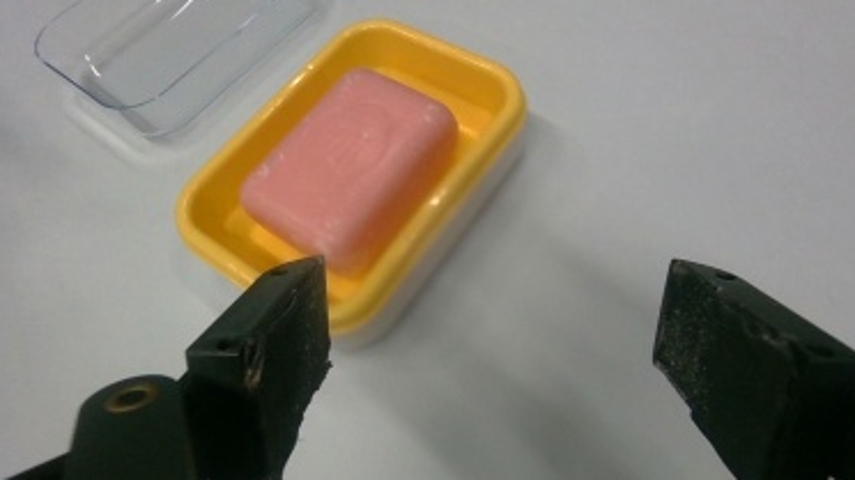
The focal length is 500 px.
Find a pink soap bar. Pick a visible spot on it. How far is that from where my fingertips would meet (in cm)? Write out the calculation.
Where the fingertips would meet: pixel (481, 306), depth: about 11.2 cm
Pink soap bar: pixel (350, 171), depth: about 18.0 cm
Forward = object depth - fingertip depth = 18.0 - 11.2 = 6.8 cm
Right of the fingertips: about -4.2 cm
Down from the fingertips: about -4.4 cm
Distance = sqrt(forward^2 + right^2 + down^2) = sqrt(6.8^2 + (-4.2)^2 + (-4.4)^2) = 9.1 cm
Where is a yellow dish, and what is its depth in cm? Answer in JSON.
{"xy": [456, 76], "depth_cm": 21.1}
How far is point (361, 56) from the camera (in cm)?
22.5
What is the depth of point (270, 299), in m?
0.079
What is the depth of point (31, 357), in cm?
20.9
